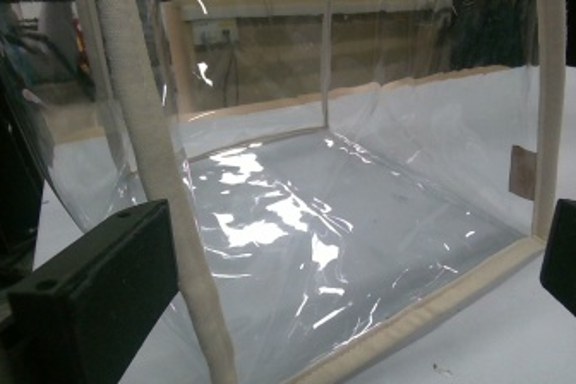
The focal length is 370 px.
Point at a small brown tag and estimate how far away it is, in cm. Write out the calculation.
Location: (522, 170)
Edge pixels: (522, 148), (522, 196)
Span in the image = 196 - 148 = 48 px
Real span ≈ 2.9 cm
Distance from the camera = focal length · real span / span in the image = 370 · 2.9 / 48 = 22.4 cm
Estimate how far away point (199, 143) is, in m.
0.371
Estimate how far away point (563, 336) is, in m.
0.170
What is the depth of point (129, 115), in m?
0.088
